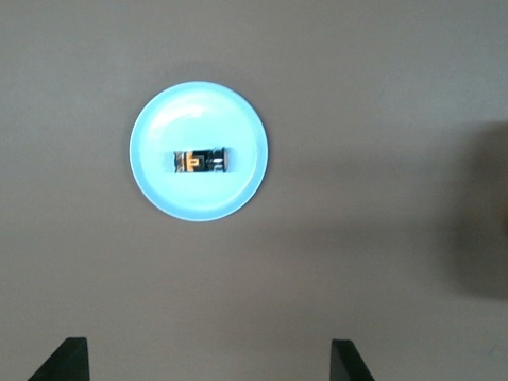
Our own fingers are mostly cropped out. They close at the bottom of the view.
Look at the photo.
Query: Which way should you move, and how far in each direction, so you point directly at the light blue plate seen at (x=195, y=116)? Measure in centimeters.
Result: 4.5 cm to the left and 14.9 cm up
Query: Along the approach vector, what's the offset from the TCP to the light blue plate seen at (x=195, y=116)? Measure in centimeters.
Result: 40.8 cm
